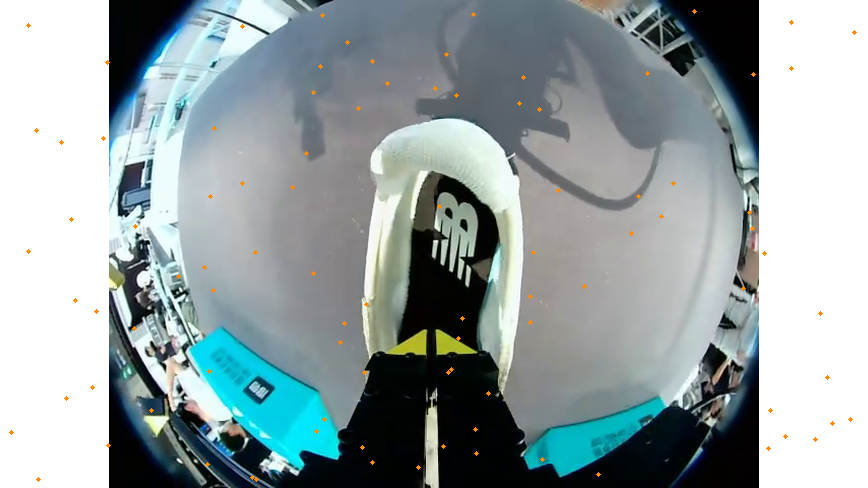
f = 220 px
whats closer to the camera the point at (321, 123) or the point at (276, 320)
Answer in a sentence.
Between the point at (321, 123) and the point at (276, 320), the one that comes first in depth is the point at (321, 123).

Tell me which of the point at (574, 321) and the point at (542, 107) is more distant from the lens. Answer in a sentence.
Of the point at (574, 321) and the point at (542, 107), the more distant from the viewpoint is the point at (574, 321).

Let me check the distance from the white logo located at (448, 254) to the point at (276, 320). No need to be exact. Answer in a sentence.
The distance from the white logo located at (448, 254) to the point at (276, 320) is 293 millimeters.

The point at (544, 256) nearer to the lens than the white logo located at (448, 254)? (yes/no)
No

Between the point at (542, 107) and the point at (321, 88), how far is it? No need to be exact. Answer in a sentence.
The real-world distance between the point at (321, 88) and the point at (542, 107) is approximately 222 millimeters.

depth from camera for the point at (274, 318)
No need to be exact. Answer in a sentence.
The photo places the point at (274, 318) at a depth of 252 millimeters.

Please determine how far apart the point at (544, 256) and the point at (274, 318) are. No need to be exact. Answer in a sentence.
From the point at (544, 256) to the point at (274, 318) it is 365 millimeters.

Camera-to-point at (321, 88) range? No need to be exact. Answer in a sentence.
The point at (321, 88) is at a depth of 162 millimeters.

